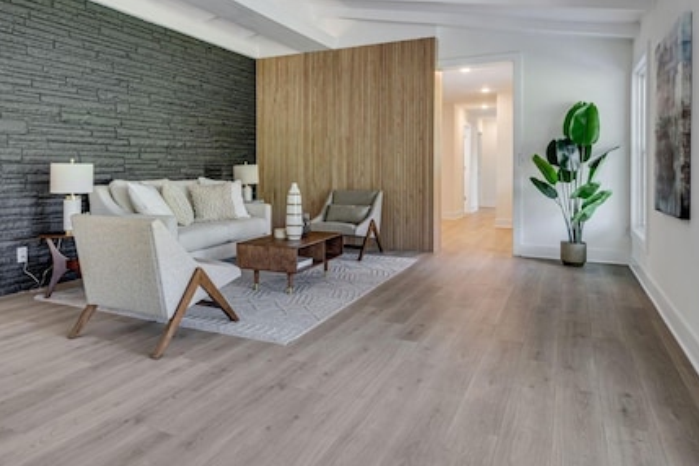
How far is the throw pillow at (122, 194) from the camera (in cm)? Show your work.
Opposite edges: (119, 179), (126, 212)
Actual span ≈ 32.1 cm
Span in pixels = √((126 − 119)² + (212 − 179)²) = 34 px
Focal length ≈ 500 px
Distance from the camera = focal length × actual span ÷ span in pixels = 500 × 32.1 ÷ 34 = 472.1 cm
